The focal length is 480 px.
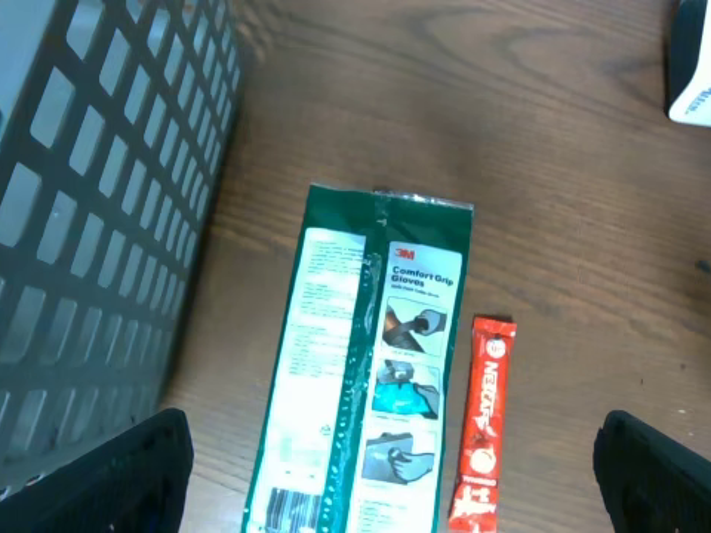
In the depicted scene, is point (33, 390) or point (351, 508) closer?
point (33, 390)

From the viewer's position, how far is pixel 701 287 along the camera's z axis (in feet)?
1.26

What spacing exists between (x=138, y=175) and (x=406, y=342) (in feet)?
0.70

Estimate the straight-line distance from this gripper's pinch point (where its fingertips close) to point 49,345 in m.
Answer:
0.16

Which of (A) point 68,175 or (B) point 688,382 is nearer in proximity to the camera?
(A) point 68,175

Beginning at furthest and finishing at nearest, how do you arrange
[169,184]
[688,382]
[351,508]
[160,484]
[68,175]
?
[688,382], [351,508], [169,184], [68,175], [160,484]

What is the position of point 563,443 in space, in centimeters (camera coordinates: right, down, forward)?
(16.0, 13.6, 35.7)

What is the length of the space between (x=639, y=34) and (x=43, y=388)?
548mm

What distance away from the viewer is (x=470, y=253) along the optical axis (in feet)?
1.30

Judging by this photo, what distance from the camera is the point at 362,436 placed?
1.142 ft

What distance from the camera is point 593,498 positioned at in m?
0.35

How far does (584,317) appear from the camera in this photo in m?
0.38

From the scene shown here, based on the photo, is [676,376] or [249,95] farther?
[249,95]

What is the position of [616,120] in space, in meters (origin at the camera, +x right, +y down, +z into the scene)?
(0.242, -0.135, 0.425)

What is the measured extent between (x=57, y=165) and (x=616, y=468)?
0.626 ft

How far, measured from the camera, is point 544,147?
1.376 ft

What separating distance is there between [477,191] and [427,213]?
0.167 ft

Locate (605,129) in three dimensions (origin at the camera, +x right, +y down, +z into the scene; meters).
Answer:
(0.229, -0.126, 0.423)

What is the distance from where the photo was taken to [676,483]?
0.07m

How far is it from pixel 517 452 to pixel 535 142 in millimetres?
263

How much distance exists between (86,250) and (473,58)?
37.5cm

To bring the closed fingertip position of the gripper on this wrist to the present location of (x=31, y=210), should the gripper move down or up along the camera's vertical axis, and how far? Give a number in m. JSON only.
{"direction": "up", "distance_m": 0.052}

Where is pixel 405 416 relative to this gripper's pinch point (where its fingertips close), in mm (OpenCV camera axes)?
(31, 76, 256)

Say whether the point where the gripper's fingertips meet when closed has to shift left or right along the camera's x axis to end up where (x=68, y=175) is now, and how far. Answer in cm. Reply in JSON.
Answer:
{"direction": "left", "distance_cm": 11.1}

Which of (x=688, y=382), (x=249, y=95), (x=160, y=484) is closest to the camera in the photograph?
(x=160, y=484)

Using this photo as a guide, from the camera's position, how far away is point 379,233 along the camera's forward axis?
1.286 feet

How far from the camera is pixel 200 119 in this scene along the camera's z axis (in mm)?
310
